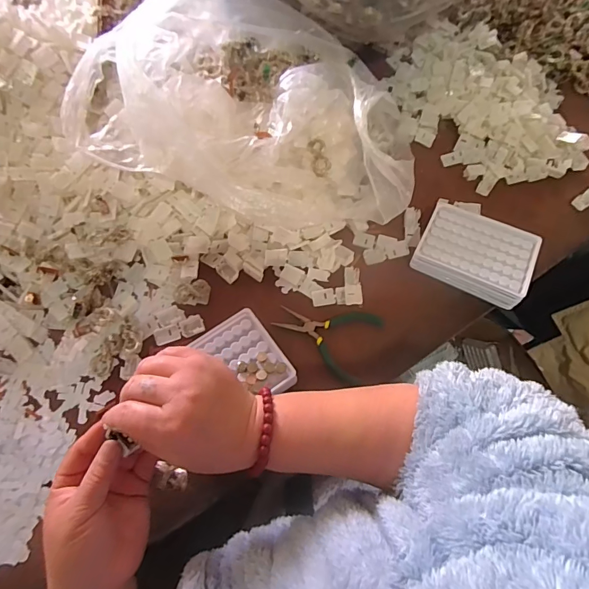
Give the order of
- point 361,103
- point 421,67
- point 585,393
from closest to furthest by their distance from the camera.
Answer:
1. point 361,103
2. point 421,67
3. point 585,393

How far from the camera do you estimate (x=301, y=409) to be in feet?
1.060

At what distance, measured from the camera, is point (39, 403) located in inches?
17.55

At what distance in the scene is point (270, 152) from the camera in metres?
0.476

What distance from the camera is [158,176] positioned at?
0.502 meters

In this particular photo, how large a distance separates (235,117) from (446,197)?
31.1 cm

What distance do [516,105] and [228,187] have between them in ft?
1.505

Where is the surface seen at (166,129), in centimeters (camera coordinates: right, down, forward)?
(-14.0, -18.1, 44.6)

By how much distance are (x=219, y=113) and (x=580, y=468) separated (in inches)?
19.17

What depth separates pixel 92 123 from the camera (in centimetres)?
55.4

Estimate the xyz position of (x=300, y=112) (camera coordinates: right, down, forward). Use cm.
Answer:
(0.7, -21.6, 48.3)

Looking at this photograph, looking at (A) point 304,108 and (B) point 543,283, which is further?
(B) point 543,283

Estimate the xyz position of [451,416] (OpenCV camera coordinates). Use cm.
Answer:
(11.8, 9.1, 30.6)

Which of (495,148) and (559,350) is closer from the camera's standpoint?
(495,148)

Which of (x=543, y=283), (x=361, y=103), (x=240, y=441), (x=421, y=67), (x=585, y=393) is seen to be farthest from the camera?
(x=543, y=283)

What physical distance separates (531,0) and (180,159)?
63.9cm

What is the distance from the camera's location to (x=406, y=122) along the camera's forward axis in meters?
0.612

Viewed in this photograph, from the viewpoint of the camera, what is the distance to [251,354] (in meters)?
0.444

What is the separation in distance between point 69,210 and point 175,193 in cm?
12.6

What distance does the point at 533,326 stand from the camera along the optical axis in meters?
0.867

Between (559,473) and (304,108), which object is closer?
(559,473)

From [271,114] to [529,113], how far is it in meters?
0.395

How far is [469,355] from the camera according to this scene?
3.312ft
